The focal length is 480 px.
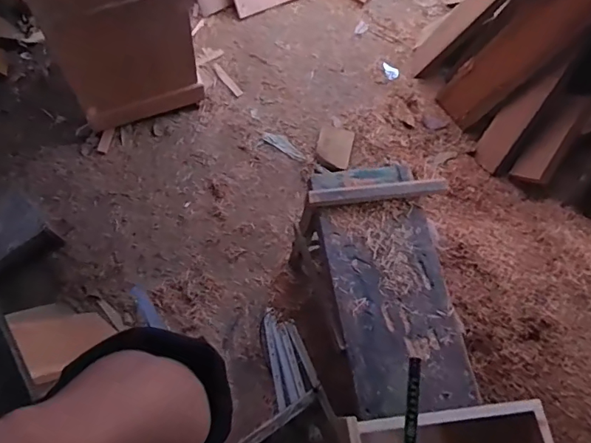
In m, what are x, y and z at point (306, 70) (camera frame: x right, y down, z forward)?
(0.041, -0.635, 1.996)

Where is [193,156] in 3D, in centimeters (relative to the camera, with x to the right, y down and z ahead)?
(-39.8, -25.3, 181.0)

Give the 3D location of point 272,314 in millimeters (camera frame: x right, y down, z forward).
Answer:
(-79, 309, 1601)

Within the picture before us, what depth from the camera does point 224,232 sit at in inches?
67.08

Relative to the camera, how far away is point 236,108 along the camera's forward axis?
1910 millimetres

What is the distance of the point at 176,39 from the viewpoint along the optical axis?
1.544m

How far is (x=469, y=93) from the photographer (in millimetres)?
1813

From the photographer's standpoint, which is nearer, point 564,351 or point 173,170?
point 564,351

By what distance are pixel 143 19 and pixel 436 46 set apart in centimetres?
112.6

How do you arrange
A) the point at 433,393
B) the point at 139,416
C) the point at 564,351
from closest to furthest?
the point at 139,416
the point at 433,393
the point at 564,351

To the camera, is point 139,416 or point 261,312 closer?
point 139,416

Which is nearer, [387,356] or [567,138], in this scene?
[387,356]

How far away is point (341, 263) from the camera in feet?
3.761

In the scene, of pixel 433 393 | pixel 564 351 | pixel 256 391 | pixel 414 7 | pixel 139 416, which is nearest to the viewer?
pixel 139 416

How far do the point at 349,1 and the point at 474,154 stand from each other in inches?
36.74

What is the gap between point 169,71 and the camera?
5.486 feet

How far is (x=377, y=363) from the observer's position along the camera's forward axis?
3.484 feet

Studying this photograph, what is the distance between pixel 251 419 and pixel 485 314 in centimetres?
77.1

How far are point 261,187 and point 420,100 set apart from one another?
0.732 meters

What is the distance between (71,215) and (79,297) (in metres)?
0.343

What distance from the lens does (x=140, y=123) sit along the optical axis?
1.856 metres

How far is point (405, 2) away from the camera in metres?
2.191

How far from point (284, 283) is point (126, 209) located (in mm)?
649
